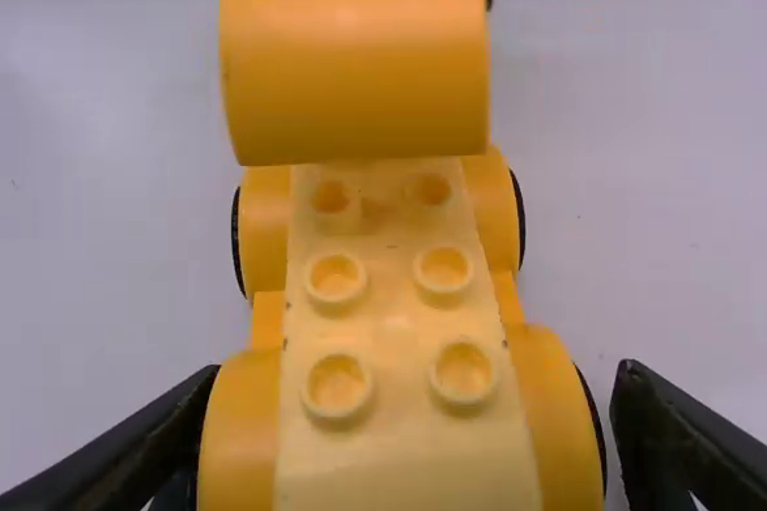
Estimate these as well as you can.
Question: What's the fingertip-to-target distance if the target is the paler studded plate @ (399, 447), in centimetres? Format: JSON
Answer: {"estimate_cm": 3.9}

